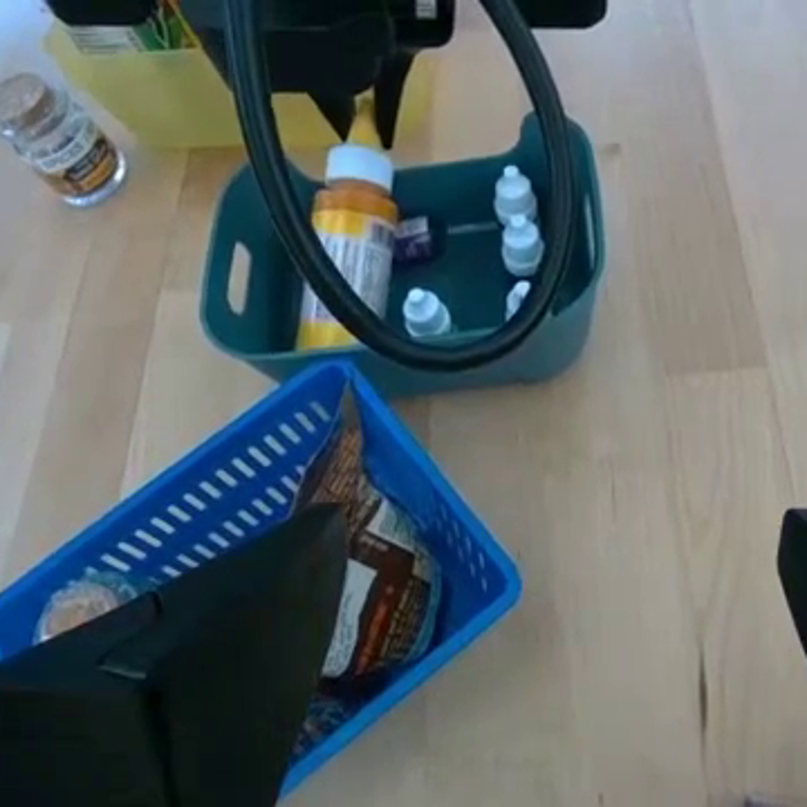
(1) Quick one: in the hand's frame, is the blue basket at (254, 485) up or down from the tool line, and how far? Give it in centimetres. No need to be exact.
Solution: down: 7 cm
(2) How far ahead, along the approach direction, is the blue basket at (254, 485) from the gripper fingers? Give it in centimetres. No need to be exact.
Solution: 16 cm
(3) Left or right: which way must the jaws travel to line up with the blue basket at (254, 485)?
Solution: left
